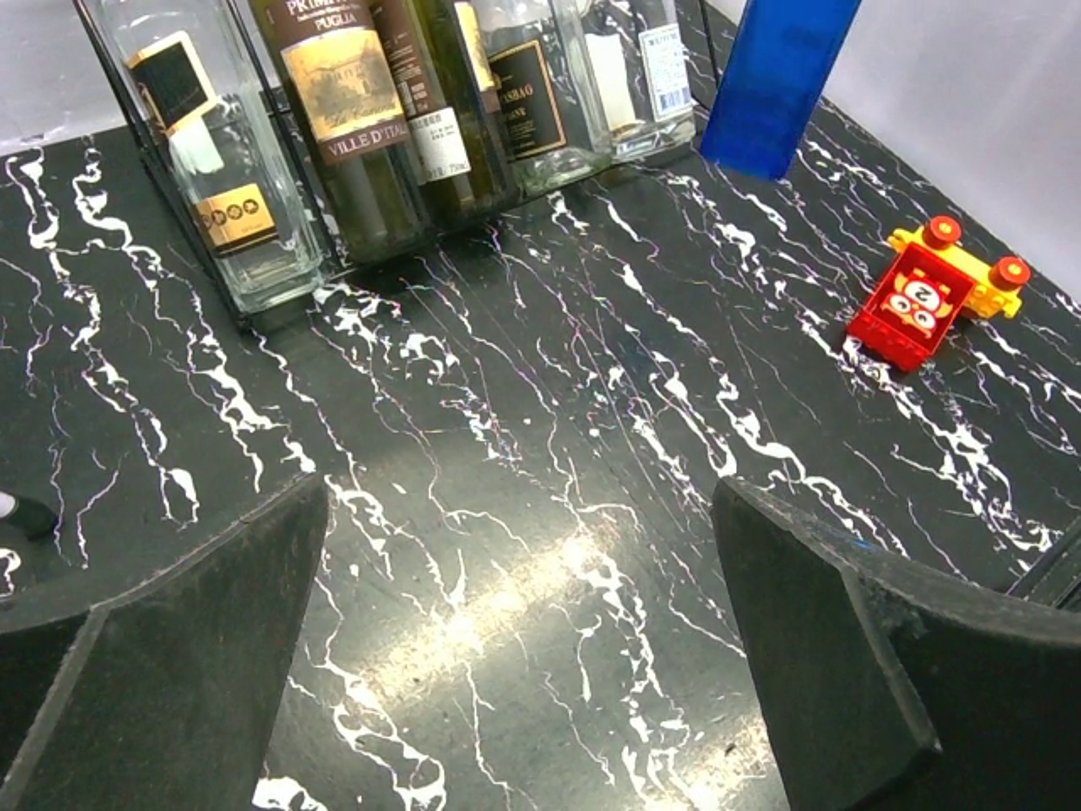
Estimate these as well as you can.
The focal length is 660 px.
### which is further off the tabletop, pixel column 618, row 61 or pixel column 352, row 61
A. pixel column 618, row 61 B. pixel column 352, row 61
B

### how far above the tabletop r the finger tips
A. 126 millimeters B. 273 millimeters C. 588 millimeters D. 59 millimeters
B

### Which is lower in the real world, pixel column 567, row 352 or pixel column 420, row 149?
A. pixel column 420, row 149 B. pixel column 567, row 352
B

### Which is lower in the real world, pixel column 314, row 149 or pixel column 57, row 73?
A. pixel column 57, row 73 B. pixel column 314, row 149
A

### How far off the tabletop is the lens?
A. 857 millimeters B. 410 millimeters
B

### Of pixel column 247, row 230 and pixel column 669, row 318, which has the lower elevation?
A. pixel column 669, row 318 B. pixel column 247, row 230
A

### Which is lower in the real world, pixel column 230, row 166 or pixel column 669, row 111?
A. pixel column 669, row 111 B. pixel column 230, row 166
A

